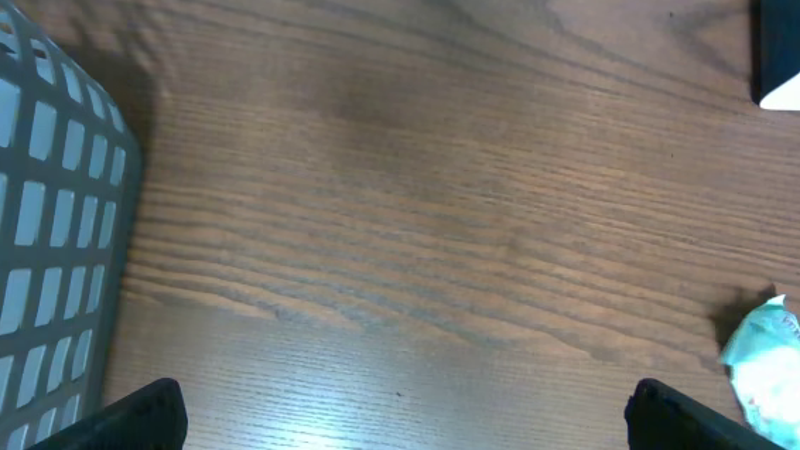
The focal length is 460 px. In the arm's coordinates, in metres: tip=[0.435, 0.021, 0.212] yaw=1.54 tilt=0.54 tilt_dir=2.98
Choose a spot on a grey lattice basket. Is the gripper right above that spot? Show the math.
Grey lattice basket: pixel (41, 150)
Going straight down, the gripper lands at: (374, 320)
Gap right in the picture ≈ -0.141 m
Gap up in the picture ≈ 0.079 m
Picture right, in the arm's axes = (cos(yaw), sin(yaw)) = (cos(1.54), sin(1.54)) = (0.031, 1.000)
Picture up, in the arm's axes = (-sin(yaw), cos(yaw)) = (-1.000, 0.031)
Move = gap right × picture right + gap up × picture up = -0.141 × (0.031, 1.000) + 0.079 × (-1.000, 0.031) = (-0.083, -0.139) m
Target = tip + move = (0.435, 0.021) + (-0.083, -0.139) = (0.352, -0.118) m
Length of the move = √((-0.083)² + (-0.139)²) = 0.162 m
Lined up (within 0.02 m)? 0.162 ≥ 0.02, so no
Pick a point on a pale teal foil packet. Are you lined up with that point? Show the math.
Pale teal foil packet: pixel (768, 355)
Going straight down, the gripper lands at: (374, 320)
Gap right in the picture ≈ 0.265 m
Gap up in the picture ≈ -0.022 m
Picture right, in the arm's axes = (cos(yaw), sin(yaw)) = (cos(1.54), sin(1.54)) = (0.031, 1.000)
Picture up, in the arm's axes = (-sin(yaw), cos(yaw)) = (-1.000, 0.031)
Move = gap right × picture right + gap up × picture up = 0.265 × (0.031, 1.000) + (-0.022) × (-1.000, 0.031) = (0.030, 0.264) m
Target = tip + move = (0.435, 0.021) + (0.030, 0.264) = (0.465, 0.285) m
Length of the move = √(0.030² + 0.264²) = 0.266 m
Lined up (within 0.02 m)? 0.266 ≥ 0.02, so no
